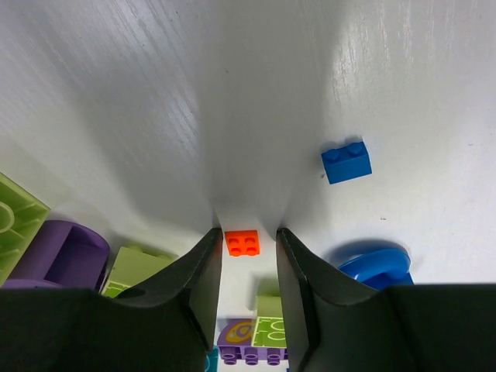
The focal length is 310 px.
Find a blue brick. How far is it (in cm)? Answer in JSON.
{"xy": [346, 163], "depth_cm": 10.8}
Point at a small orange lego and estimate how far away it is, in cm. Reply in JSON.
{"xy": [242, 242], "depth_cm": 15.1}
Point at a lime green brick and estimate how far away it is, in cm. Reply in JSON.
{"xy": [23, 213], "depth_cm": 12.9}
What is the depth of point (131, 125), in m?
0.10
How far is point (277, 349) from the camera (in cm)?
21.2
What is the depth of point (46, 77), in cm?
9.2
